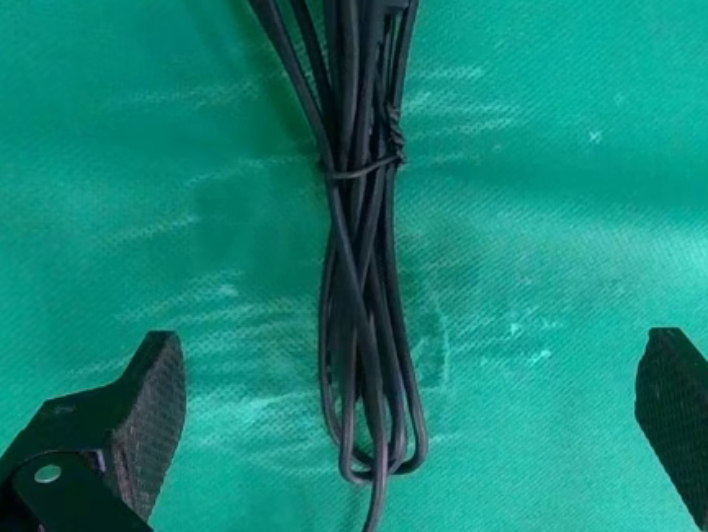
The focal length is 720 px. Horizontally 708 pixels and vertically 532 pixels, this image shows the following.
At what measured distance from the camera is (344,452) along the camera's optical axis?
0.599 ft

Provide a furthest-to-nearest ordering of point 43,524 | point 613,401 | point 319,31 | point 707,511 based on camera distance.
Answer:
point 613,401
point 319,31
point 707,511
point 43,524

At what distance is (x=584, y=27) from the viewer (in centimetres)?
18.0

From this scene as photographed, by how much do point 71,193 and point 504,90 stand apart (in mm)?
105

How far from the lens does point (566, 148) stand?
0.606 feet

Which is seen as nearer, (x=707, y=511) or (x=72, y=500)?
(x=72, y=500)

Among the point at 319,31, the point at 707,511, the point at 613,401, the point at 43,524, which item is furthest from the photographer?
the point at 613,401

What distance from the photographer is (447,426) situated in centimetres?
19.2

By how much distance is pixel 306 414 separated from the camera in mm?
182

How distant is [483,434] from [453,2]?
0.367 ft

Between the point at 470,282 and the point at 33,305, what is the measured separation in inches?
4.15

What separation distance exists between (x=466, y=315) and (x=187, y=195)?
77mm

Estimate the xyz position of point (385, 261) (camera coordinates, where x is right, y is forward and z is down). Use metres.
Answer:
(0.008, 0.172, -0.001)

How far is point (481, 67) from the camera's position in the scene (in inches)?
6.93

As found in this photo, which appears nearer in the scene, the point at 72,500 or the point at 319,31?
the point at 72,500

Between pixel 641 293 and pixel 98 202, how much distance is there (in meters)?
0.144

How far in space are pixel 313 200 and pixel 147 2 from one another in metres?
0.055

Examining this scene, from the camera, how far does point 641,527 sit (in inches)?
8.46

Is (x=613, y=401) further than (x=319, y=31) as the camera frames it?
Yes

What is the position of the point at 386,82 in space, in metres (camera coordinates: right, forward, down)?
(0.008, 0.165, -0.041)

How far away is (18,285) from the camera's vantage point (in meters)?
0.160

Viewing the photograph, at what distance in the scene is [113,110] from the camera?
15.8 centimetres

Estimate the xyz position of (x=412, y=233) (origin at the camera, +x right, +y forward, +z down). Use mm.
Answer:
(15, 180, -8)
